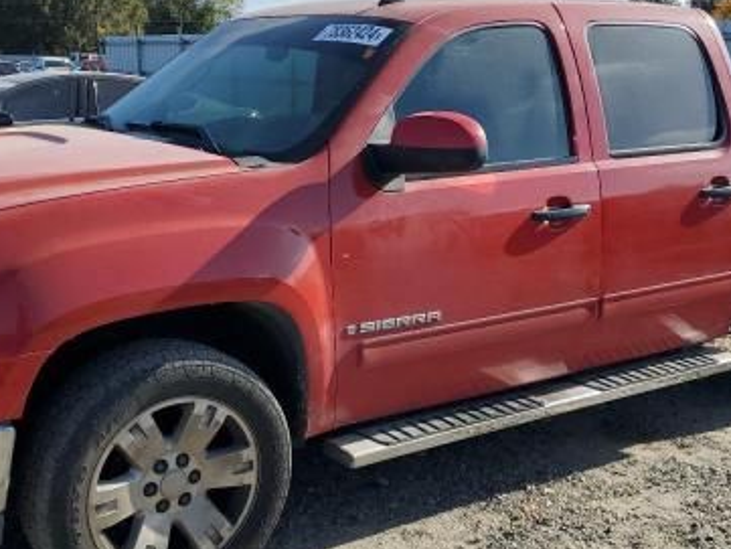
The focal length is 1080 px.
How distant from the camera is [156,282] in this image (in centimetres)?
315

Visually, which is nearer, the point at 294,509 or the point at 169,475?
the point at 169,475

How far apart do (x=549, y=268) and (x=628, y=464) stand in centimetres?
116

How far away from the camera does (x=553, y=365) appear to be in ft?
14.3

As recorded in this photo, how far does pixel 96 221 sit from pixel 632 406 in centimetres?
341

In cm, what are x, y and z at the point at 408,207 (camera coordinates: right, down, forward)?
(14, -23, 371)

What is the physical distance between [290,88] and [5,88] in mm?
6921

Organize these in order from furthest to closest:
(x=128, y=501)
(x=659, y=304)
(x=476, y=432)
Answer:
(x=659, y=304) → (x=476, y=432) → (x=128, y=501)

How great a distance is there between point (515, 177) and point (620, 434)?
1.71m

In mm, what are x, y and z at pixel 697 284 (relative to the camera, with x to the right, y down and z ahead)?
(1442, 45, 4747)

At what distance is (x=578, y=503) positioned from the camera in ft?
14.3

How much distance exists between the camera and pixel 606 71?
14.7 ft

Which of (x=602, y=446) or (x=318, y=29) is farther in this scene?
(x=602, y=446)

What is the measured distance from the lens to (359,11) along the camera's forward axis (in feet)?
13.8

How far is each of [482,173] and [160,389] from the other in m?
1.48

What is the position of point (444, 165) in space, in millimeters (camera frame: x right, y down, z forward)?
(255, -354, 3517)

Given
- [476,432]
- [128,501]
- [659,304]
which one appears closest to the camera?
[128,501]

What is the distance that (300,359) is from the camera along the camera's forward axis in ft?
11.6

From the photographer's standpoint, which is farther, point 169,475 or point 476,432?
point 476,432

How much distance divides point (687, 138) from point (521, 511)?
1.77m

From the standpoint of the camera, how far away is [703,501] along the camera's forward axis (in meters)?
4.41

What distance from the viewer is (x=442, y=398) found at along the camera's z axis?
402 centimetres

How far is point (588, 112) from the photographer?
14.2ft
